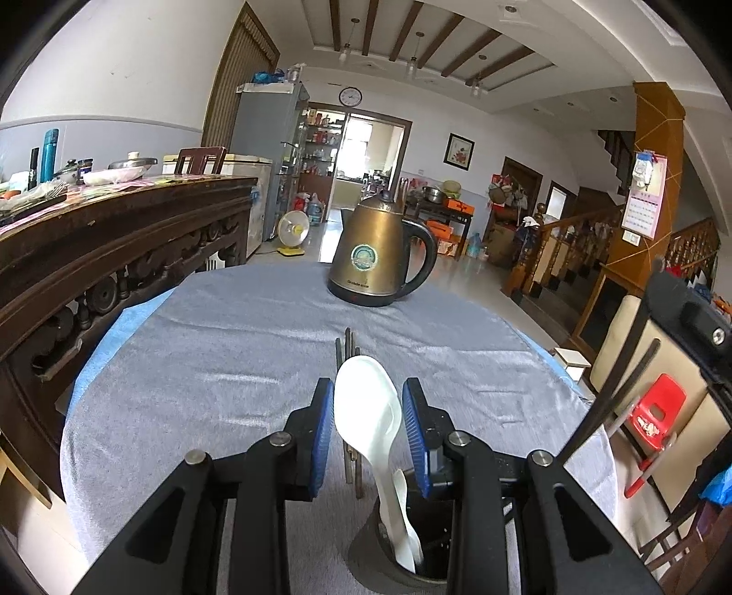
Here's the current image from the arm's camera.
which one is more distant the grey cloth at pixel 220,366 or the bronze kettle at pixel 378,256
the bronze kettle

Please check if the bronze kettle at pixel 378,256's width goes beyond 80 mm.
yes

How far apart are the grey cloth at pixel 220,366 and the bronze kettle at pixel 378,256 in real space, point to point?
13.9 in

